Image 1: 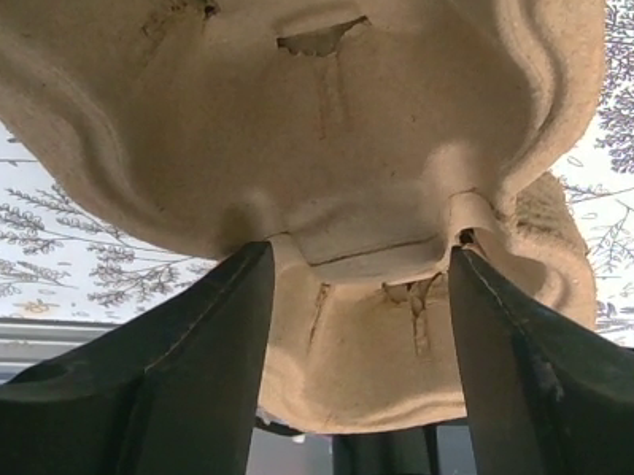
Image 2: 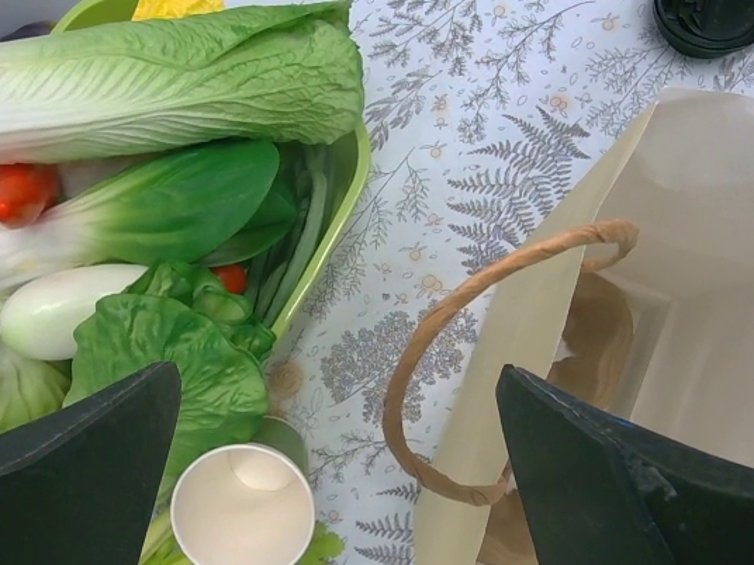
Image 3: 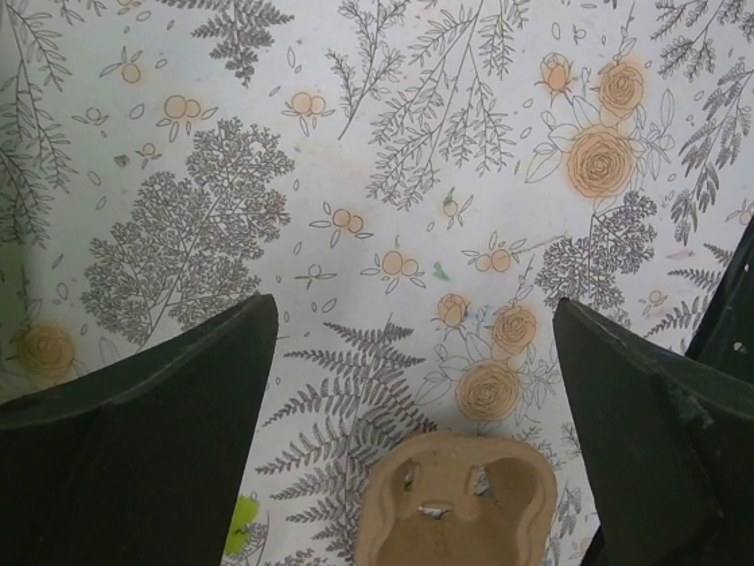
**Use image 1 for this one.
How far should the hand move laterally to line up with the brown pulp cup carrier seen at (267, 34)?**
2.2 cm left

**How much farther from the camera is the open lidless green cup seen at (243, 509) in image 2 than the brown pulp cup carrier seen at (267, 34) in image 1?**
25.2 cm

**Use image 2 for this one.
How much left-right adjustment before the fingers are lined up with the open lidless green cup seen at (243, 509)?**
7.1 cm left

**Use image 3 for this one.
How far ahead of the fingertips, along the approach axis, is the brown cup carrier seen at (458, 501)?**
0.5 cm

